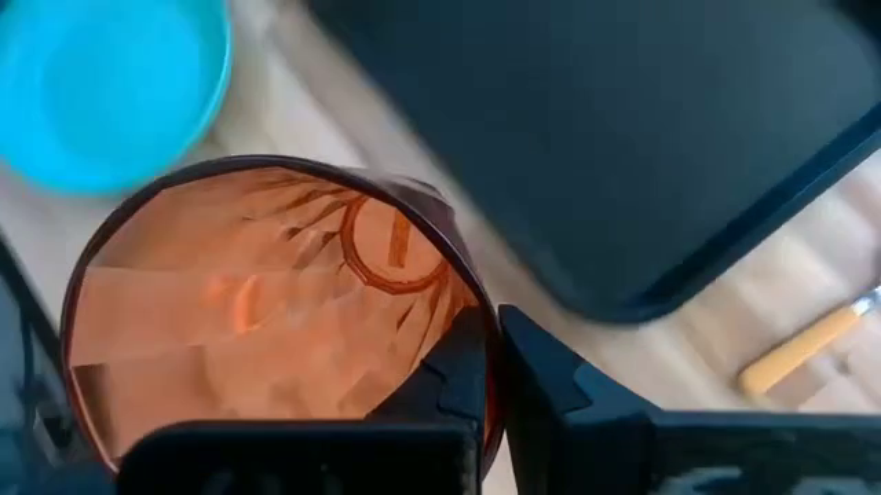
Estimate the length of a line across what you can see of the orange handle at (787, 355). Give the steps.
Real size ≈ 9.8 cm
Endpoints: (743, 388), (850, 309)
Apparent size = √((850 − 743)² + (388 − 309)²) = 133 px
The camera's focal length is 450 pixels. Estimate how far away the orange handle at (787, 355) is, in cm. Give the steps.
Distance = focal length × real size ÷ apparent size = 450 × 9.8 ÷ 133 = 33.2 cm
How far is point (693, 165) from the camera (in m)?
0.358
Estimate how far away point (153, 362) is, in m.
0.125
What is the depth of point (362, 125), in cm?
40.2
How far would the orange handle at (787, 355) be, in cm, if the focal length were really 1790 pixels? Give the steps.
Distance = focal length × real size ÷ apparent size = 1790 × 9.8 ÷ 133 = 131.9 cm
